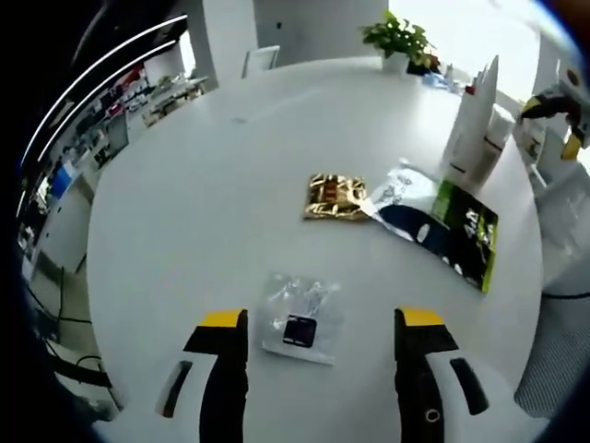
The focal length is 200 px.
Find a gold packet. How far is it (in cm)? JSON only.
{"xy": [335, 197], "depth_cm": 19.9}
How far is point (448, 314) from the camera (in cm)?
12.3
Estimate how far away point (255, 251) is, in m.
0.170
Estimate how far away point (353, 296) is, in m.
0.142
